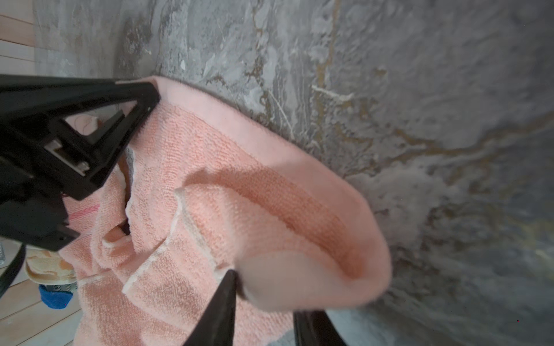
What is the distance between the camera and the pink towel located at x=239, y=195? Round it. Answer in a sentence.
Its depth is about 11 cm.
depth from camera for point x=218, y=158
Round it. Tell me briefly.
Roughly 12 cm.
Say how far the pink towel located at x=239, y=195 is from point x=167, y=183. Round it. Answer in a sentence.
It comes to 8 cm.
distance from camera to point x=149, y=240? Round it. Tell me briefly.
Maybe 20 cm.
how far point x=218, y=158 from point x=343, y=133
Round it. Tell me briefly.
Roughly 7 cm in a straight line.
